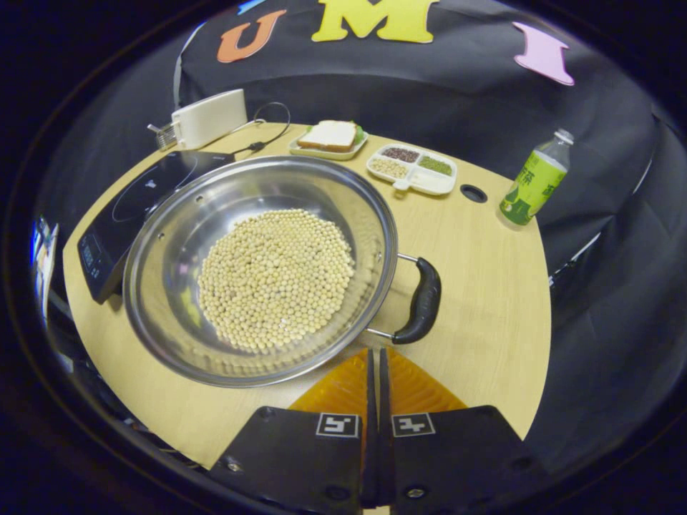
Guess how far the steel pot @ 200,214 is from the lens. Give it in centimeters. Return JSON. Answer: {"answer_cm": 24}
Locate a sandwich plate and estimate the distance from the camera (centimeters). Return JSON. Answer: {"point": [330, 139], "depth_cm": 41}
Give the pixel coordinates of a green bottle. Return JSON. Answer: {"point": [532, 187]}
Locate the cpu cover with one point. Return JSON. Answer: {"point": null}
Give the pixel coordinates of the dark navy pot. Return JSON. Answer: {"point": null}
